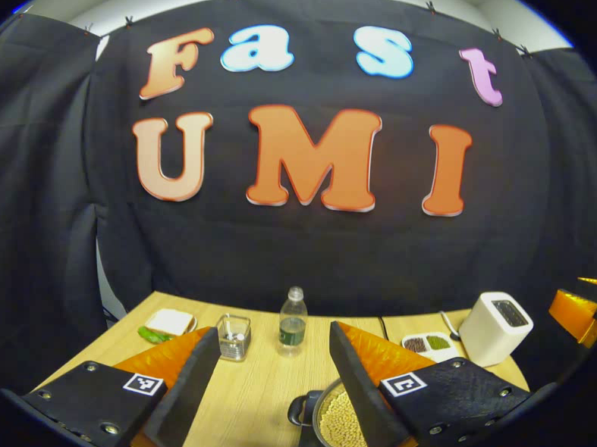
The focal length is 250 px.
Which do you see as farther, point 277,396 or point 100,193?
point 100,193

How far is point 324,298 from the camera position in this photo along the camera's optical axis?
70.2cm

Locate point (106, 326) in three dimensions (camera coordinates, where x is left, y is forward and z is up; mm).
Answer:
(724, 640, -478)

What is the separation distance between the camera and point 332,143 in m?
0.546

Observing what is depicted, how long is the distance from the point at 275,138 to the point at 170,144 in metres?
0.304

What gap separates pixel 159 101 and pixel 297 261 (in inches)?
26.56

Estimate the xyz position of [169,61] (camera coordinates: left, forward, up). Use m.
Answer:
(0.381, 0.508, 0.569)

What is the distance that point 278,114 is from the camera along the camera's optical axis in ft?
1.745

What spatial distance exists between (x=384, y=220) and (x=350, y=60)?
0.485 metres

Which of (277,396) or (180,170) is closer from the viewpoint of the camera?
(277,396)

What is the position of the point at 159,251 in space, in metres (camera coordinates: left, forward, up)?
(0.450, 0.695, -0.108)

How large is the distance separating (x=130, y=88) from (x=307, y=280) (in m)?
0.906

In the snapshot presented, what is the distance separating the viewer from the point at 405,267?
2.128 feet

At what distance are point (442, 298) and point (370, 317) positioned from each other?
260 millimetres

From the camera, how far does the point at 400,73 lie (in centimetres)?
48.1

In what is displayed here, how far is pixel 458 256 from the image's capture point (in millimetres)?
624

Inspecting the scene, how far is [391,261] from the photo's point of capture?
0.645 metres

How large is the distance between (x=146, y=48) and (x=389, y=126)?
83.6 cm

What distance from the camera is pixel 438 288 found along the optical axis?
26.25 inches

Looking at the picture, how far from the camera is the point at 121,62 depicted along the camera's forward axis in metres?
0.498
